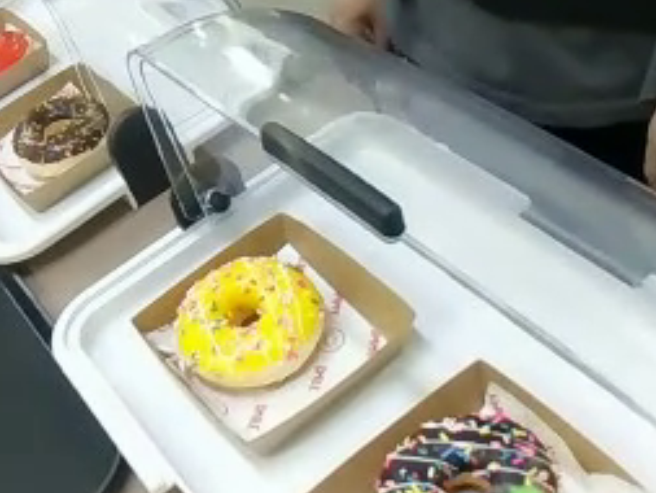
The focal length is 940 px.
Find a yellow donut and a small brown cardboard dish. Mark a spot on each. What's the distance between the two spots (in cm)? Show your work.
Yellow donut: at (255, 320), depth ≈ 58.2 cm
Small brown cardboard dish: at (351, 281), depth ≈ 58.1 cm
Offset in the image plane ≈ 6.5 cm
Depth offset = 58.2 - 58.1 = 0.1 cm
Total distance = √(offset in the image plane² + depth offset²) = √(6.5² + 0.1²) = 6.5 cm
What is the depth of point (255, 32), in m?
0.569
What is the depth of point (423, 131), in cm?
44.5
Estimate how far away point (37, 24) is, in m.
1.022
